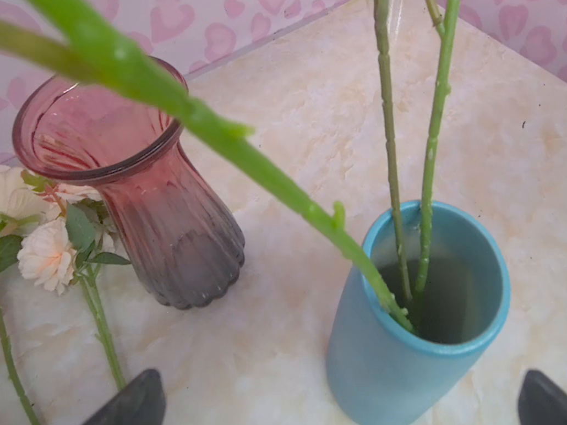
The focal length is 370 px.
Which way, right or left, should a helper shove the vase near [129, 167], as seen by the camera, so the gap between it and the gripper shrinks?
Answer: right
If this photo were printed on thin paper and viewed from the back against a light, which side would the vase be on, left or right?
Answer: right
